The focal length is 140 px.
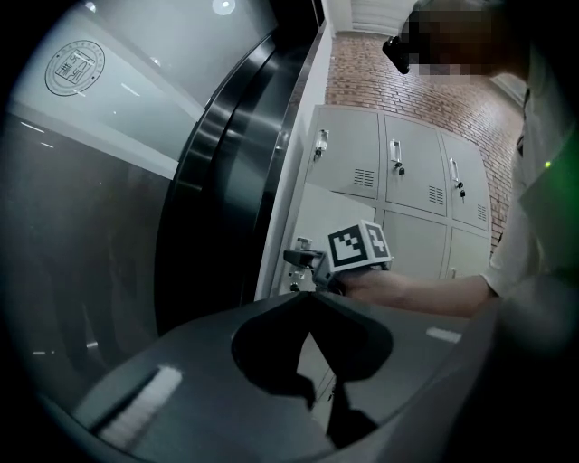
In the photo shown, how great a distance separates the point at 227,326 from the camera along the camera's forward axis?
0.05 m

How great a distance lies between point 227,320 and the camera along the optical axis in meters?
0.06

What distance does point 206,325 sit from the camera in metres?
0.05
